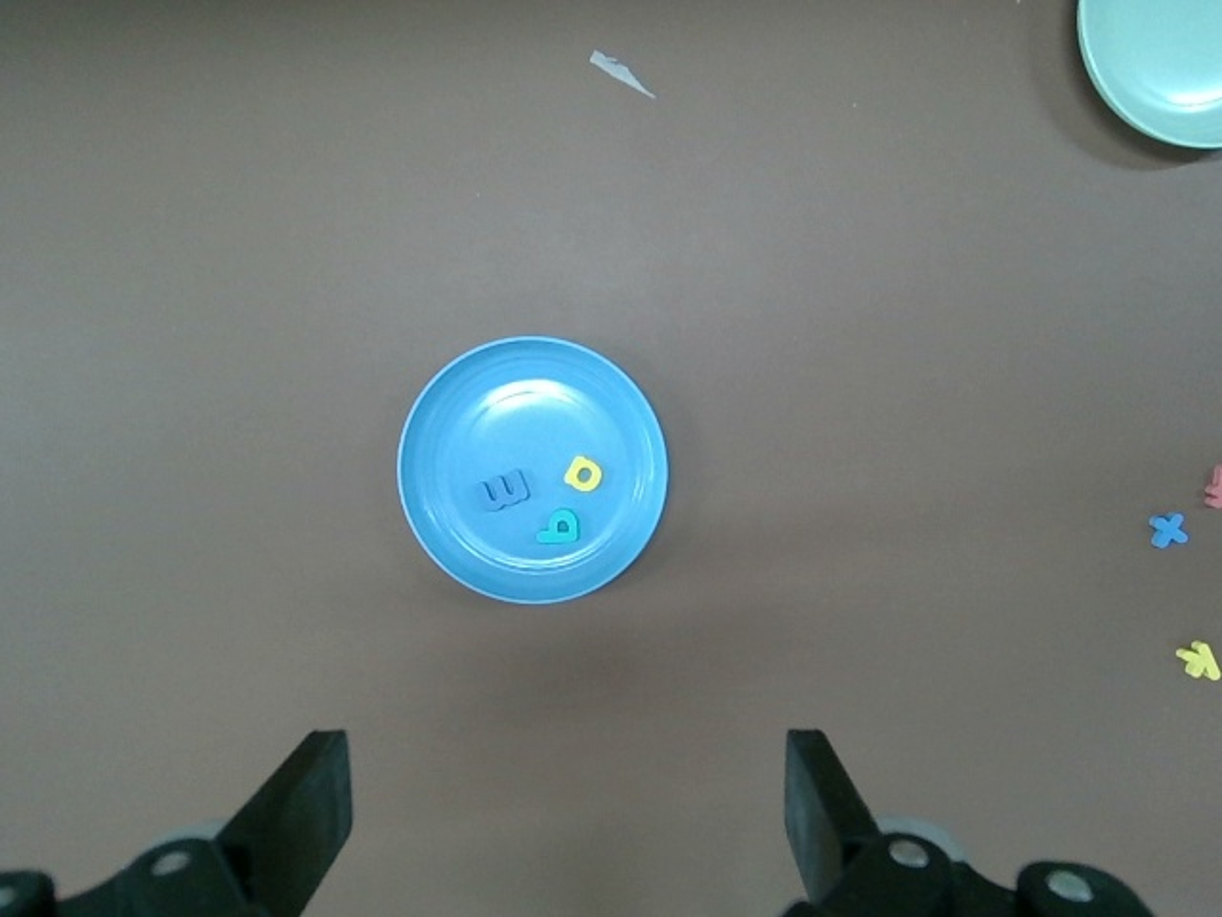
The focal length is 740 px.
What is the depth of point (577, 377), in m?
0.552
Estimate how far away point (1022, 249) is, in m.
0.555
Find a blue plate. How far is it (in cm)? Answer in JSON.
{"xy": [531, 449], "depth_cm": 56.0}
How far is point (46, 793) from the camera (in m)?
0.588
